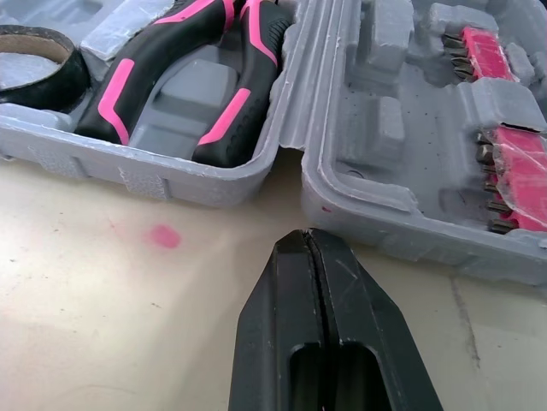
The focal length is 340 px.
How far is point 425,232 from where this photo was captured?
0.283 ft

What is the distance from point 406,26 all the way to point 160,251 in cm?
14.4

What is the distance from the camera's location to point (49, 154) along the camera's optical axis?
0.091 metres

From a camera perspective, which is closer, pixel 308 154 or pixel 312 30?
pixel 308 154

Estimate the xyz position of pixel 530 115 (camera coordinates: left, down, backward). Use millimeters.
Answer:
(-95, -34, -123)

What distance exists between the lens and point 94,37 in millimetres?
119

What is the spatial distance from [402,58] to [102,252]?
139 millimetres

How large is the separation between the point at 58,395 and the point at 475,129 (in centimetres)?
14.8

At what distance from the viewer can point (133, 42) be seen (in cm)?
11.5

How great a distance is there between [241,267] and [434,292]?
0.058 metres

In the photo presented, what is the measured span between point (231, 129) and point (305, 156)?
23mm

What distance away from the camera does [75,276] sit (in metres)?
0.090

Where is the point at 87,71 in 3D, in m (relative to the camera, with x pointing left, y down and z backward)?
(0.065, -0.047, -0.117)

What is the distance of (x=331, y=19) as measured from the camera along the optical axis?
138 millimetres

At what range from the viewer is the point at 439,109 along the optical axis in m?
0.135

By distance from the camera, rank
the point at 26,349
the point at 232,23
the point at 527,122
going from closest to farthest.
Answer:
the point at 26,349, the point at 527,122, the point at 232,23

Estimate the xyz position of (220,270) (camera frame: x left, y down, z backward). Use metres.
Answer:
(0.015, 0.018, -0.095)

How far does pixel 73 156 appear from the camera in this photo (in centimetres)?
9.0

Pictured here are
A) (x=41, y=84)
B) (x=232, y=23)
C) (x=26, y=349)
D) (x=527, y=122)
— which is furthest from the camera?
(x=232, y=23)

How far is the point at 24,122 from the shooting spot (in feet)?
0.279

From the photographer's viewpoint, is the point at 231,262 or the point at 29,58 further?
the point at 29,58

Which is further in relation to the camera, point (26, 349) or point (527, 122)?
point (527, 122)
